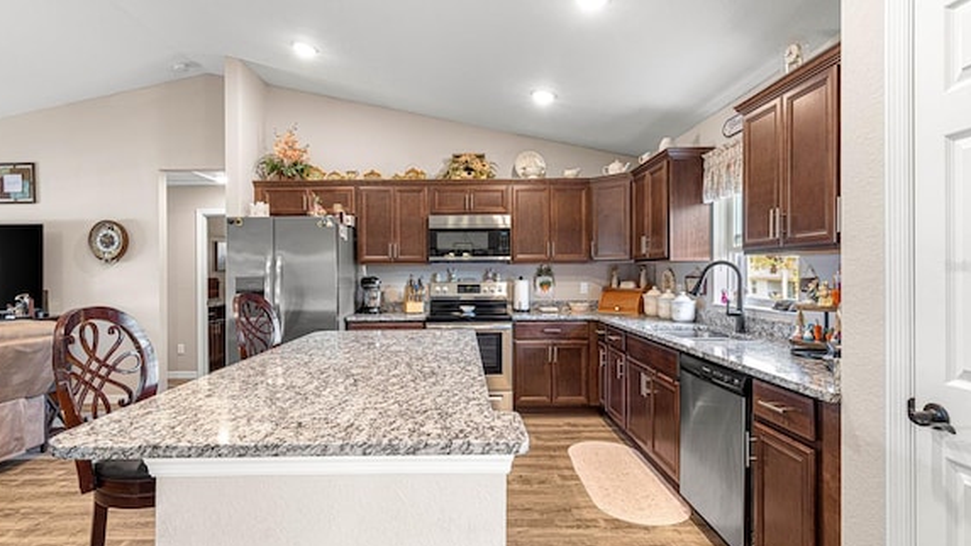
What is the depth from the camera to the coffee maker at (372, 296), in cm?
505.9
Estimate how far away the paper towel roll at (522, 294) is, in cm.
515.6
